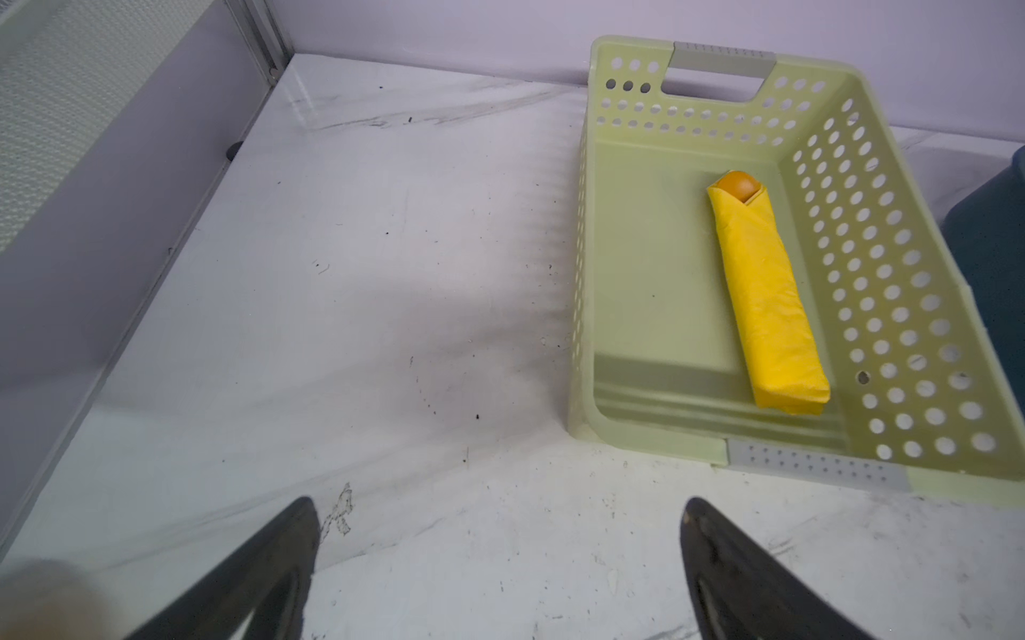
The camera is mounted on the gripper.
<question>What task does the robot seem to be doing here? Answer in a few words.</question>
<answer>Moving an item into or out of a basket</answer>
<question>How long does the thing at [767, 299] measure from end to end? No need to be exact.</question>
<answer>about 18 centimeters</answer>
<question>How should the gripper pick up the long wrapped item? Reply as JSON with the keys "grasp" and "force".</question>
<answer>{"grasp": "across the narrow width, near the middle", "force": "gentle"}</answer>
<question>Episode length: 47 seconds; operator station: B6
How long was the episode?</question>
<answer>47 seconds</answer>
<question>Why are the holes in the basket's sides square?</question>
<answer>They aren't square; the holes in the basket's sides are rounded.</answer>
<question>Teleop here, how wide is the thing at [767, 299] so I can set the jaws? No need to be exact.</question>
<answer>about 5 centimeters</answer>
